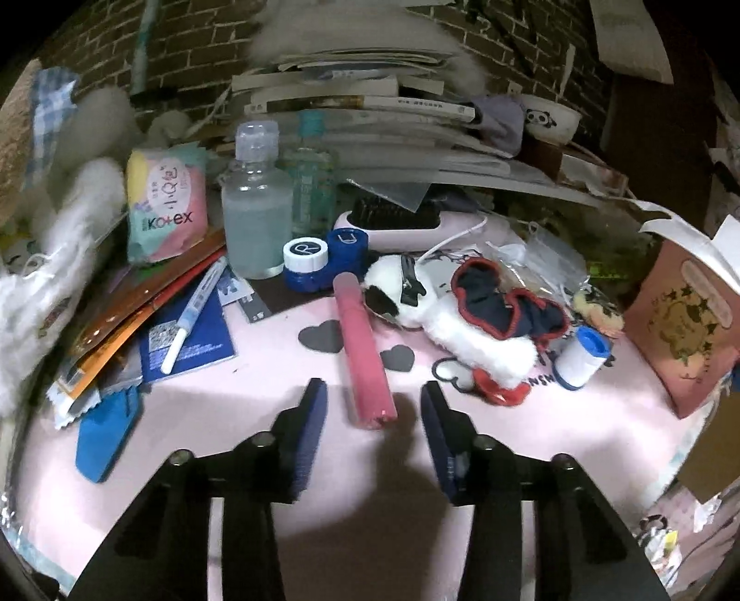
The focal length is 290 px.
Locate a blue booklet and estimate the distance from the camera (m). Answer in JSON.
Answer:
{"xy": [189, 342], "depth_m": 0.137}

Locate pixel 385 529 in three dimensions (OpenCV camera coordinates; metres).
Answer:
(0.006, 0.084, 0.089)

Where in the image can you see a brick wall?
(531, 40)

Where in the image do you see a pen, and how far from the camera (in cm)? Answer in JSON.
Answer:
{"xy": [194, 315], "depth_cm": 14.3}

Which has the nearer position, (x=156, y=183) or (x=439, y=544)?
(x=439, y=544)

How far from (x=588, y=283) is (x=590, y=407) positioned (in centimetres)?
20.5

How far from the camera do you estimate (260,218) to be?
0.158m

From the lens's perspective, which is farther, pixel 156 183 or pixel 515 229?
pixel 515 229

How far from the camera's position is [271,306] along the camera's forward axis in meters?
0.171

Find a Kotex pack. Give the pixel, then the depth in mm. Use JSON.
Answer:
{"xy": [164, 204], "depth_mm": 158}

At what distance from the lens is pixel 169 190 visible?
15.8 cm

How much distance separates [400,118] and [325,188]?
0.409ft

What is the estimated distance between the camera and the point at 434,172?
0.241 m

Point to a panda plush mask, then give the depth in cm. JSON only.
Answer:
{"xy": [466, 327], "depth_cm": 14.2}

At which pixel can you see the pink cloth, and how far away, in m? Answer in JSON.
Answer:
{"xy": [231, 416], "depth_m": 0.115}

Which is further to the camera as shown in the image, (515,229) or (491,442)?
(515,229)

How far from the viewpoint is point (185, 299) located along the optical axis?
0.154 metres

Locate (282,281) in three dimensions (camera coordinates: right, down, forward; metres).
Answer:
(-0.060, -0.023, 0.188)

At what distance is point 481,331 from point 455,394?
3.6cm

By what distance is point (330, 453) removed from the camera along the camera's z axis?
0.111m

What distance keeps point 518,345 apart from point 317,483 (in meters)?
0.117

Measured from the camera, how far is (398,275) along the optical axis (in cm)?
16.9

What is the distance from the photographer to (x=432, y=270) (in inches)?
9.29
